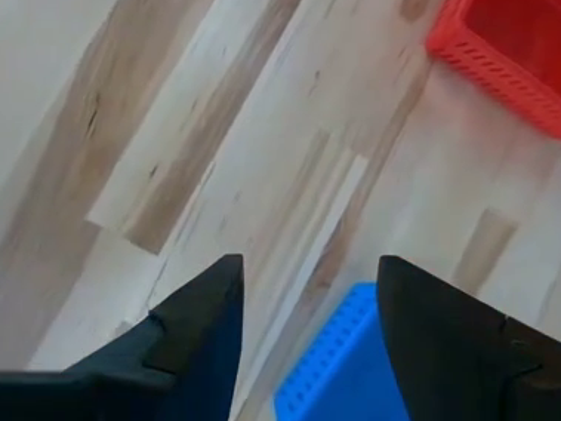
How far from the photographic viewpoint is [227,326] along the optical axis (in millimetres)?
82

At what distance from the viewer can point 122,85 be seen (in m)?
0.262

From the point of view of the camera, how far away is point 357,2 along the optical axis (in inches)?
11.88

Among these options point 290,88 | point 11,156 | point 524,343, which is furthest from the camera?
point 290,88

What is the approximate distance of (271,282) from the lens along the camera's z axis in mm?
297

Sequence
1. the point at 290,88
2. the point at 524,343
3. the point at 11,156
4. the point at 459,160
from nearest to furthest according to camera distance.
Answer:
1. the point at 524,343
2. the point at 11,156
3. the point at 290,88
4. the point at 459,160

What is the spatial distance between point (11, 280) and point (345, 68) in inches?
9.03

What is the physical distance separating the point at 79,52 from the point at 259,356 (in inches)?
8.05

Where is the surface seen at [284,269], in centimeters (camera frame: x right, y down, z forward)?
(0.3, 3.6, 29.9)

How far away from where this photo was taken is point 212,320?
2.88 inches

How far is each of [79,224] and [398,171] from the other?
200mm

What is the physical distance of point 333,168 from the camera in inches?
11.98

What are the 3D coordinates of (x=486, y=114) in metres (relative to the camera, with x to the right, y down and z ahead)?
(0.145, -0.067, 0.336)

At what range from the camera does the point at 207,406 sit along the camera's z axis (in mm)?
71

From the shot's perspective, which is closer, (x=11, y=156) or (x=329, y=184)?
(x=11, y=156)

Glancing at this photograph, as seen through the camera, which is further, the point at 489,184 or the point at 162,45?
the point at 489,184

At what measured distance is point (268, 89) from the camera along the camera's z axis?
0.288m

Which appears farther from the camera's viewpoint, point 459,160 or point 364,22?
point 459,160

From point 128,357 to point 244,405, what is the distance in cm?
25.6

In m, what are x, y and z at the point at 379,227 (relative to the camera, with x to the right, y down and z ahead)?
(0.065, 0.011, 0.317)

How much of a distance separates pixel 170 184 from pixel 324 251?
105mm

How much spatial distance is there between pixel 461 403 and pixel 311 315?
0.781 ft

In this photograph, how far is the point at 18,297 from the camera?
0.254 meters
